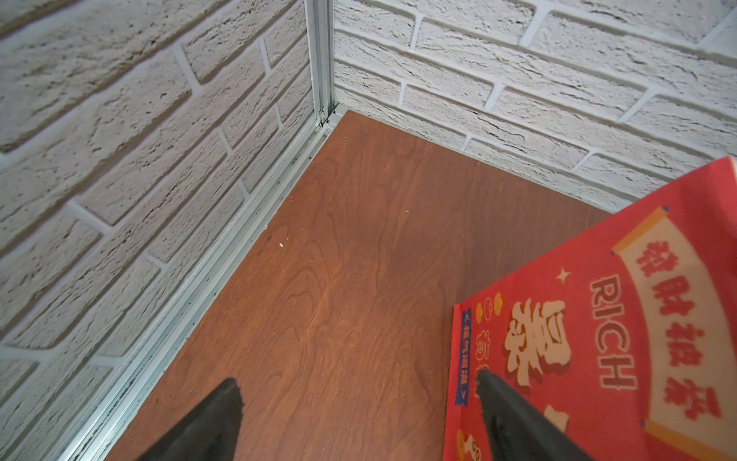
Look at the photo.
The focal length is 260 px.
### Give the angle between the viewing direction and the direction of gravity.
29 degrees

